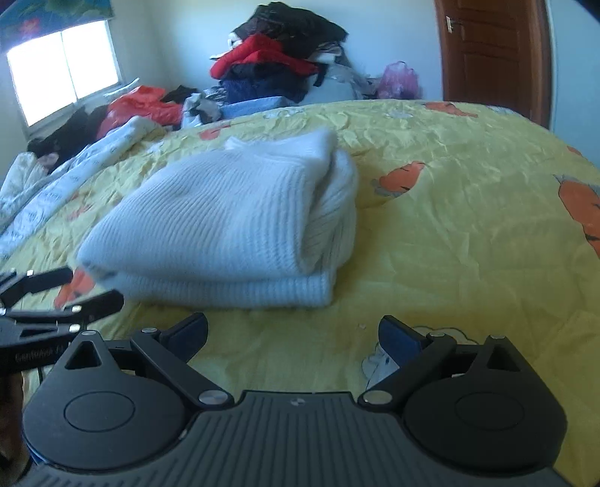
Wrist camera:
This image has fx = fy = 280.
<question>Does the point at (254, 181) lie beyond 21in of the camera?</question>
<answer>no</answer>
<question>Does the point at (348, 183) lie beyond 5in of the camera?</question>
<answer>yes</answer>
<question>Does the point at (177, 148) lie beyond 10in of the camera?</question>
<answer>yes</answer>
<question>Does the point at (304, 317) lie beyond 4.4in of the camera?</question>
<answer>yes</answer>
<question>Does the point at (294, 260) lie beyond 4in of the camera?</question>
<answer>yes</answer>
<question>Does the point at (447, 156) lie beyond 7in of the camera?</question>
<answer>yes</answer>
